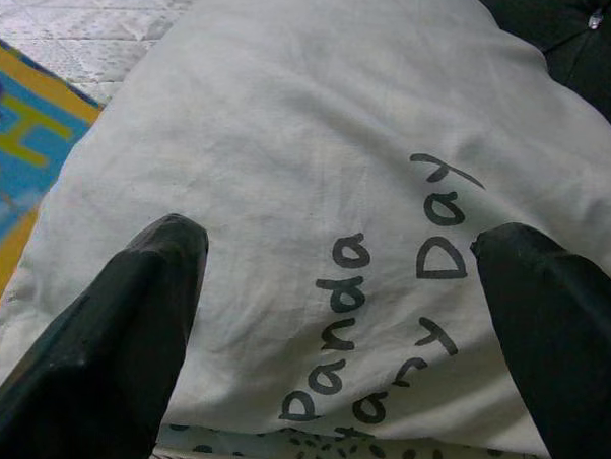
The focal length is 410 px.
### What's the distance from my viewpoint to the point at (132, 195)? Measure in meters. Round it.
roughly 0.18 meters

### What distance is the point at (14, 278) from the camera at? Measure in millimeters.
roughly 201 millimeters

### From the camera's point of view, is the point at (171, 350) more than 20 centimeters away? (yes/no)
no

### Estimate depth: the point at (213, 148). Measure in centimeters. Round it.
roughly 18 centimeters

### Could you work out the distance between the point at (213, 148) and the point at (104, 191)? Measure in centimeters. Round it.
roughly 5 centimeters

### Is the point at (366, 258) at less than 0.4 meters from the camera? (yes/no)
yes

